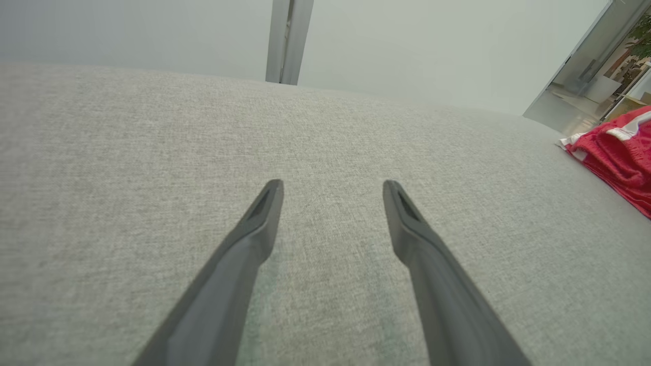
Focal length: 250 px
distance camera the point at (510, 164)
Round it.
0.26 metres.

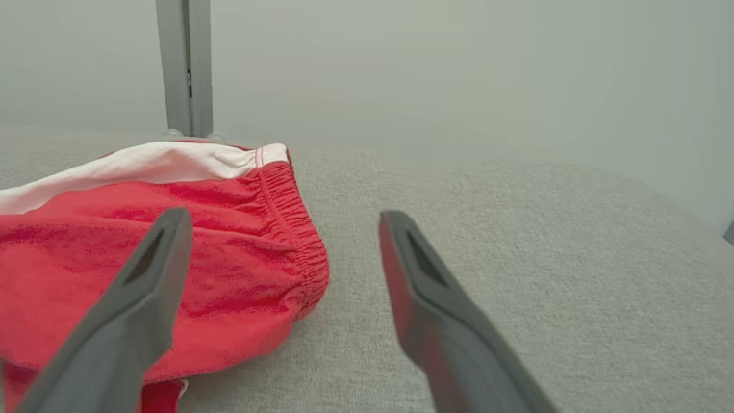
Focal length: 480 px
distance camera the point at (531, 32)
Round it.
0.73 metres.

